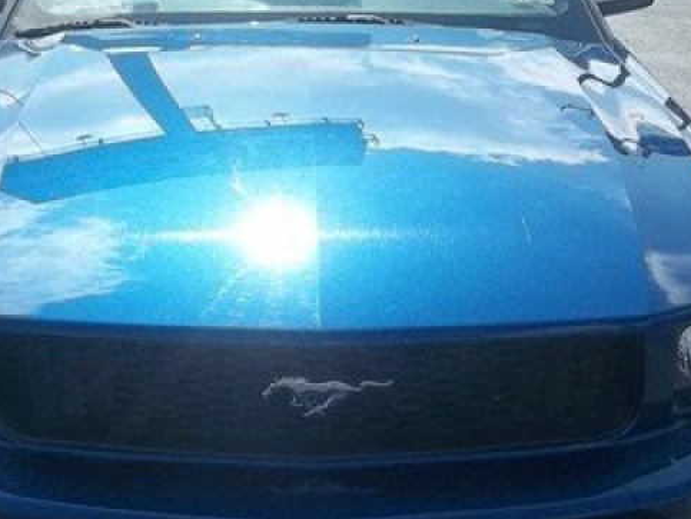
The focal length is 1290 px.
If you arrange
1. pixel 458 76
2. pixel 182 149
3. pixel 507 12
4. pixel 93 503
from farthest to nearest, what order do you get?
1. pixel 507 12
2. pixel 458 76
3. pixel 182 149
4. pixel 93 503

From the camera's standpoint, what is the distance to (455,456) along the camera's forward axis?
2.13 m

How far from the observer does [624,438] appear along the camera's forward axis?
7.15 feet

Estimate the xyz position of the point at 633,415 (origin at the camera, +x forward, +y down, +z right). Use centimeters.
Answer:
(218, 26, 48)

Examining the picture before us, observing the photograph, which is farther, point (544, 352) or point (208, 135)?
point (208, 135)

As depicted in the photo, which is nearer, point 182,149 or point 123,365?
point 123,365

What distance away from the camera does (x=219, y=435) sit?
6.90 feet

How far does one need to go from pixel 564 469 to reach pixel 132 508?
71cm

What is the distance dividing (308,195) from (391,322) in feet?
1.20

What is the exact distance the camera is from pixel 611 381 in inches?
84.9

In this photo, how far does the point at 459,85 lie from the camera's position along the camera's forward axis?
9.56ft

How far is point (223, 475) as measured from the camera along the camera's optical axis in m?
2.09

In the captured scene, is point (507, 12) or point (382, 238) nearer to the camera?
point (382, 238)

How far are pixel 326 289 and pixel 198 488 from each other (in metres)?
0.38

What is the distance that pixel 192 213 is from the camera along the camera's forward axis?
7.41 ft

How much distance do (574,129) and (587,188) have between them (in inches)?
12.3

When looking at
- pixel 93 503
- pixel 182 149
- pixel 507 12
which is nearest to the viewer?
pixel 93 503

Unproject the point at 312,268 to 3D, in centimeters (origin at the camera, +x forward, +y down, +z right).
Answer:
(212, 1, -5)

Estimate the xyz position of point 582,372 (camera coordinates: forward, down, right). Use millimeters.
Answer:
(2145, 188, 394)

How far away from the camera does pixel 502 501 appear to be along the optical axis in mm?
2075

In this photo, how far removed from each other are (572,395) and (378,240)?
0.41m

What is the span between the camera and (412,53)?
123 inches

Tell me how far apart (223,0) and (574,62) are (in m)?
0.95
